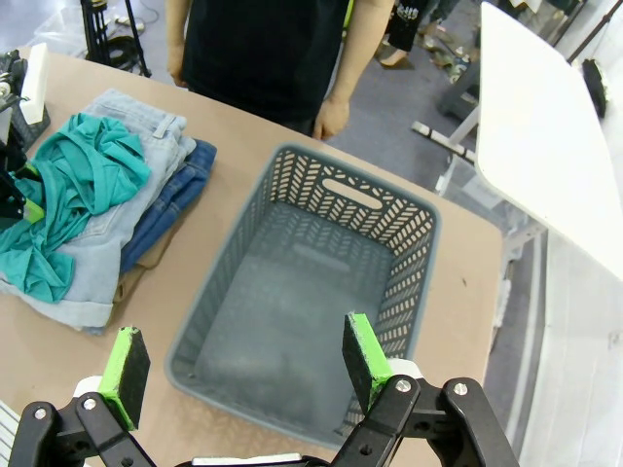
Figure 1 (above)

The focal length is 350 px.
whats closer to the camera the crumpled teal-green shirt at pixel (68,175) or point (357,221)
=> The crumpled teal-green shirt at pixel (68,175)
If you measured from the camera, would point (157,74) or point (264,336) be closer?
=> Point (264,336)
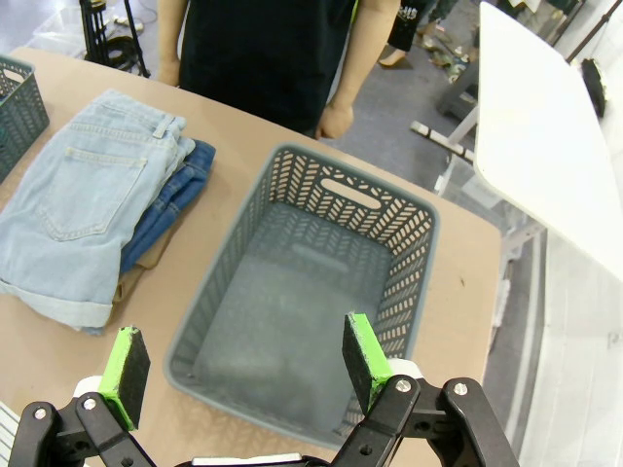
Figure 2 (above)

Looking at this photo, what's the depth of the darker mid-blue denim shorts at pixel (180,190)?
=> About 0.45 m
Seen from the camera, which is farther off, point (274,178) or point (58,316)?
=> Point (274,178)
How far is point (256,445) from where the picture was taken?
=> About 0.38 m
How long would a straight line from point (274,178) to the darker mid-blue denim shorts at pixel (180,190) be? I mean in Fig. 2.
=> About 0.13 m
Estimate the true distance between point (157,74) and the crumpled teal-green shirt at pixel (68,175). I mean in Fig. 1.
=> About 1.70 m
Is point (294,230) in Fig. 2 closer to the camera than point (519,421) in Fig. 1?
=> Yes
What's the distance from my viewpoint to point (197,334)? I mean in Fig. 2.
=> About 0.37 m
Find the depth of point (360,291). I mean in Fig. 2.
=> About 0.49 m
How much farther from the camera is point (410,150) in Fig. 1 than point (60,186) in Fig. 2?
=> 1.48 m
